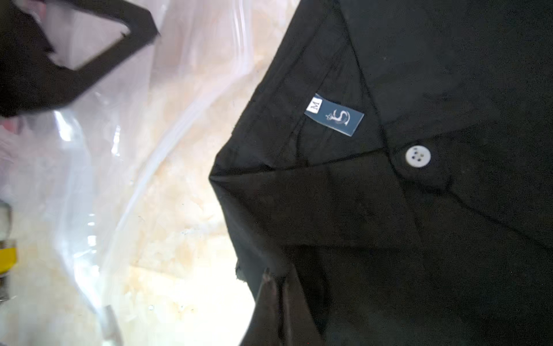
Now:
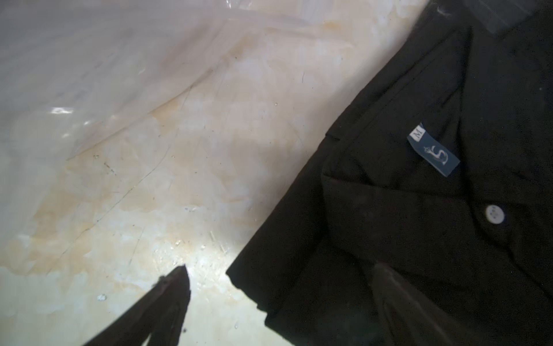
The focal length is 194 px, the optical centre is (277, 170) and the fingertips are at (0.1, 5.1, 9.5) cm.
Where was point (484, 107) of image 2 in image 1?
[382, 46]
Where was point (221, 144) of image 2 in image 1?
[193, 176]
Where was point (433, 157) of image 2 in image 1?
[335, 121]
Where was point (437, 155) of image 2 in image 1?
[339, 118]
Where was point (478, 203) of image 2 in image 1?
[396, 150]
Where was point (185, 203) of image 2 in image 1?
[181, 228]
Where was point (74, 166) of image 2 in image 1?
[125, 223]
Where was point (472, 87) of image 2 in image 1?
[360, 34]
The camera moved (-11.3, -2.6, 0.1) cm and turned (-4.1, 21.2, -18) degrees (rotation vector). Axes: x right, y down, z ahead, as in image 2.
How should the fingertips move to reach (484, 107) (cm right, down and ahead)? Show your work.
In image 1: (382, 46)
Lens distortion: small
With the camera's turn undone = (382, 46) rotated by (4.1, -21.2, 18) degrees = (335, 70)
Disparity in x = 335 − 484 = -149 px
Pixels from centre = 335 − 277 = 58 px
Depth = (focal length × move right − pixels from centre × move ahead) ÷ disparity = (194 × (-11.3) − 58 × 0.1) ÷ (-149) = (-2192.2 − 5.8) ÷ (-149) = -2198 ÷ (-149) = 14.8 cm
Right of the camera ≈ 15.8 cm
Down from the camera ≈ -4.5 cm
From the fingertips = (right, down, depth) − fingertips = (15.8, -4.5, 14.8) − (0.1, 5.1, 9.5) = (15.7, -9.6, 5.3) cm
Between the fingers? no
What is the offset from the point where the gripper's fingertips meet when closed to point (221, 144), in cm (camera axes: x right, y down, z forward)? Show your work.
In image 1: (193, 176)
Lens distortion: small
With the camera's turn undone = (193, 176) rotated by (4.1, -21.2, 18) degrees = (92, 114)
Disparity in x = 92 − 221 = -129 px
Pixels from centre = 92 − 277 = -185 px
Depth = (focal length × move right − pixels from centre × move ahead) ÷ disparity = (194 × (-11.3) − (-185) × 0.1) ÷ (-129) = (-2192.2 − (-18.5)) ÷ (-129) = -2173.7 ÷ (-129) = 16.9 cm
Right of the camera ≈ -4.9 cm
Down from the camera ≈ -2.1 cm
From the fingertips = (right, down, depth) − fingertips = (-4.9, -2.1, 16.9) − (0.1, 5.1, 9.5) = (-5.0, -7.2, 7.4) cm
Between the fingers? no
